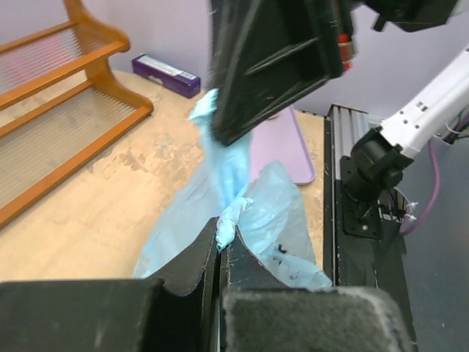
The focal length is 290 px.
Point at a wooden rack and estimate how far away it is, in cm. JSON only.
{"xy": [51, 141], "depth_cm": 56.7}
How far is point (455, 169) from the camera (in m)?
0.66
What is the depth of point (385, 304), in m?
0.03
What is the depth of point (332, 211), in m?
0.55
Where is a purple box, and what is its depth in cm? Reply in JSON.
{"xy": [181, 82], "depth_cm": 69.7}
